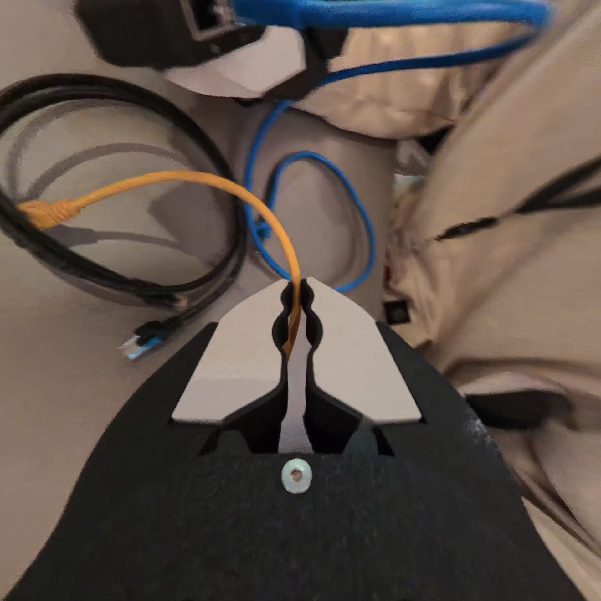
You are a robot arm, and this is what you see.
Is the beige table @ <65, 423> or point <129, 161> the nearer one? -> the beige table @ <65, 423>
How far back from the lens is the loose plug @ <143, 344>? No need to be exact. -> approx. 7 inches
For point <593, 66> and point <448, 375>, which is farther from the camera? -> point <448, 375>
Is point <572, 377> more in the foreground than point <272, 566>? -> no
